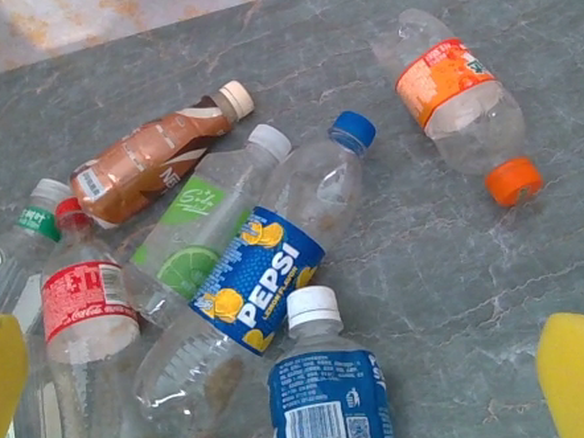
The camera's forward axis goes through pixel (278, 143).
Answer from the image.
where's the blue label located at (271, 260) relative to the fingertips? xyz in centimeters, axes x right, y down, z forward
(-0.5, 3.6, 22.3)
